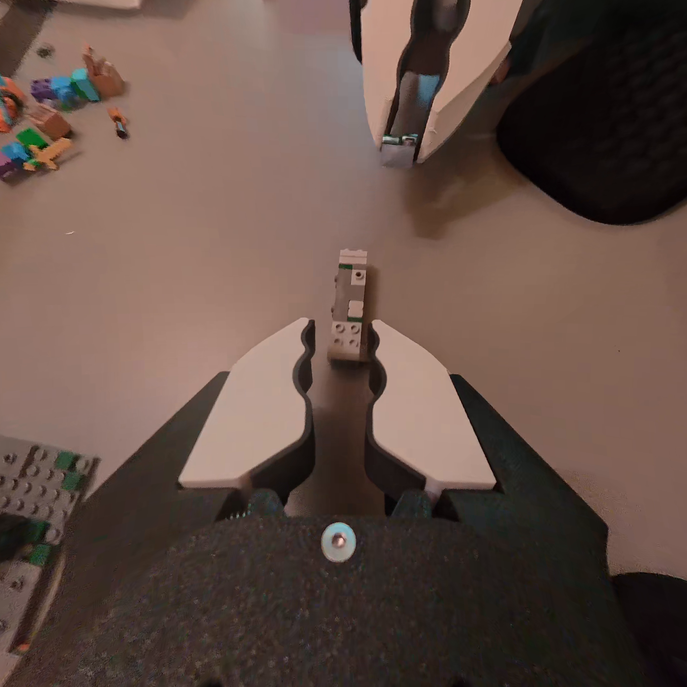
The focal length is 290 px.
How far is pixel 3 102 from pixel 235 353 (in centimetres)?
28.5

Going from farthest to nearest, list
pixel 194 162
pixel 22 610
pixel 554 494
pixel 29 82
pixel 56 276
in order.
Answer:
pixel 29 82 → pixel 194 162 → pixel 56 276 → pixel 22 610 → pixel 554 494

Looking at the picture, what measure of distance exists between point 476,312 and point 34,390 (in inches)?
10.35

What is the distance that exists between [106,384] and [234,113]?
8.70 inches

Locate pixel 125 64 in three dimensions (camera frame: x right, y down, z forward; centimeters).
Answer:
(-19.0, -24.3, 25.1)

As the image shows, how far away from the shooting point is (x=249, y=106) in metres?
0.230

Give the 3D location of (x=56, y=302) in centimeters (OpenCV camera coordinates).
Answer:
(-18.3, -2.6, 18.4)

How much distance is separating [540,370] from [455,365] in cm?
4.6

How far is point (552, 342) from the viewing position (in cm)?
16.5

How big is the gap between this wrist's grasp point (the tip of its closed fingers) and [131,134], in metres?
0.241

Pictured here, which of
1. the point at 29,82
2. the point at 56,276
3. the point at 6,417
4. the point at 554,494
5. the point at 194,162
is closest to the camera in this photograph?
the point at 554,494

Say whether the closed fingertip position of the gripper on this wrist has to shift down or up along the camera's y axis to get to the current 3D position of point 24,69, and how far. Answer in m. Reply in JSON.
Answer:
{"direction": "up", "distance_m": 0.231}

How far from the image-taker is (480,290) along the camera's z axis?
0.579 feet

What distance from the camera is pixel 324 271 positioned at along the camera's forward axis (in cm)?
18.5

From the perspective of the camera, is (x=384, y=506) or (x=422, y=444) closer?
(x=422, y=444)

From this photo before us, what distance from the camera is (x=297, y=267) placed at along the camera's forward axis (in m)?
0.186

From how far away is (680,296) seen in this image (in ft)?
0.557

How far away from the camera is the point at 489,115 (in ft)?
0.716

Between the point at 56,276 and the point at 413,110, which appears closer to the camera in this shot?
the point at 56,276

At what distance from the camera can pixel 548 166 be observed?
0.186m

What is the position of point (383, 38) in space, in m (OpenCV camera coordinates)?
(0.019, -0.143, 0.135)

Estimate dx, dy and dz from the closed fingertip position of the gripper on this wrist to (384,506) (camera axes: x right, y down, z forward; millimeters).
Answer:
(22, 91, 1)

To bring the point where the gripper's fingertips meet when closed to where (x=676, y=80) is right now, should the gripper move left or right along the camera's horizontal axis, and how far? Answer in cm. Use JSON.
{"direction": "right", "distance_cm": 22.5}

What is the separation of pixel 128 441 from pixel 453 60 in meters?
0.250

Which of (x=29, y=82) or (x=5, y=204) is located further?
(x=29, y=82)

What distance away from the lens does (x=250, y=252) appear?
0.191 m

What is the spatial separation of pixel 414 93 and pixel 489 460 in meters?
0.278
